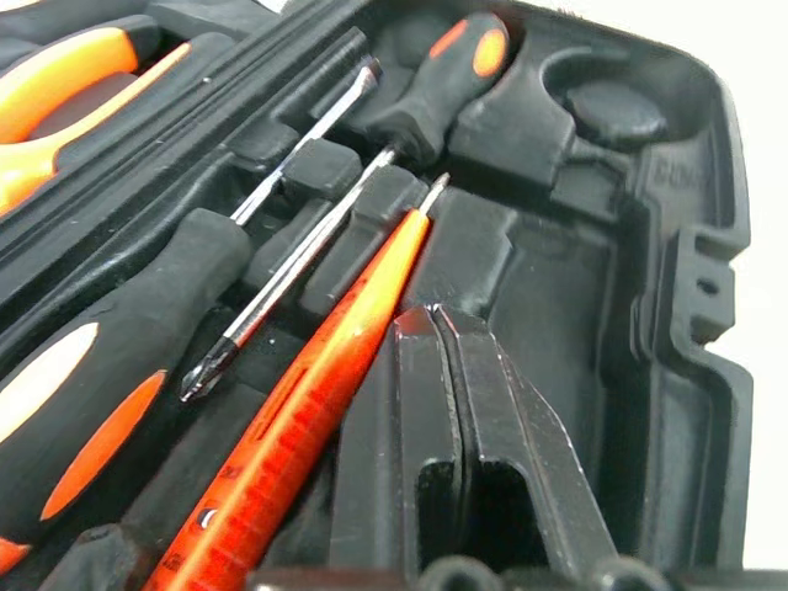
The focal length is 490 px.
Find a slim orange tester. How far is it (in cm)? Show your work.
Pixel: (307, 419)
Endpoints: (273, 391), (333, 430)
Apparent size = √((333 - 273)² + (430 - 391)²) = 72 px
Physical size ≈ 1.4 cm
Distance = focal length × physical size / apparent size = 490 × 1.4 / 72 = 9.5 cm
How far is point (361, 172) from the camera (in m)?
0.138
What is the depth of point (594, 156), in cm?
15.4
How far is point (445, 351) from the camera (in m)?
0.077
